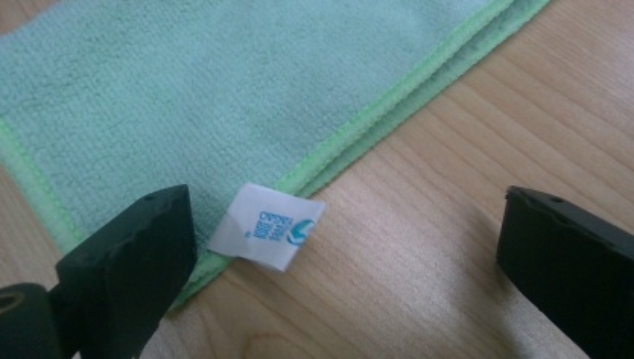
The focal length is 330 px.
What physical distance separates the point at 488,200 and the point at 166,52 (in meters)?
0.127

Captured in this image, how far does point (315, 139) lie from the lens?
0.113 metres

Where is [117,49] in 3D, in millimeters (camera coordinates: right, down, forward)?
(-77, -50, 127)

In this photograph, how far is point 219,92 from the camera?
12.0 centimetres

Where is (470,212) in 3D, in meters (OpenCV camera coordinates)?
(0.048, 0.010, 0.103)

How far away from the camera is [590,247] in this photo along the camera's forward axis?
0.061 metres

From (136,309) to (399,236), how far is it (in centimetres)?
7.1

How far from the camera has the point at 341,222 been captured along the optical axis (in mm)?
102

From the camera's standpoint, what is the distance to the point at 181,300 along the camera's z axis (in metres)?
0.094

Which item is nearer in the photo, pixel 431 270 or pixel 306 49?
pixel 431 270

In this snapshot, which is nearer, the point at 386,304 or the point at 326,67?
the point at 386,304

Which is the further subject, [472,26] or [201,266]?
[472,26]

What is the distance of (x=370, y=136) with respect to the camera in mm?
113

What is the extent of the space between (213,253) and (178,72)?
2.76 inches

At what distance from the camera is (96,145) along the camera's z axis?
11.2cm

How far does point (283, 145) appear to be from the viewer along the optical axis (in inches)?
4.42

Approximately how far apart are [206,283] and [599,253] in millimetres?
93

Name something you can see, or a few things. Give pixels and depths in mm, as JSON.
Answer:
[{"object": "small white care tag", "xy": [268, 225], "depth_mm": 99}]
